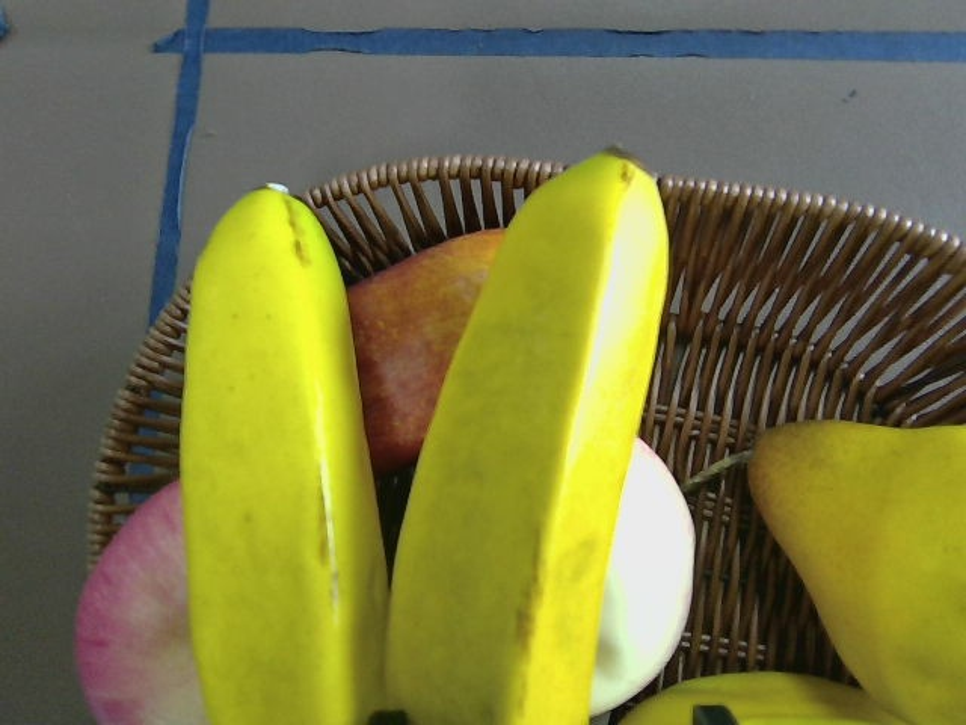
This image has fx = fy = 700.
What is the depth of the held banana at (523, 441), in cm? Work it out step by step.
Real size ≈ 4.0 cm
Edge pixels: (432, 425), (630, 461)
Size in pixels = √((630 - 432)² + (461 - 425)²) = 201 px
Depth = focal length · real size / size in pixels = 700 · 4.0 / 201 = 13.9 cm
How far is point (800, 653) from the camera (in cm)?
22.0
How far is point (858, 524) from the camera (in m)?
0.173
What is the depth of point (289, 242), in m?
0.166
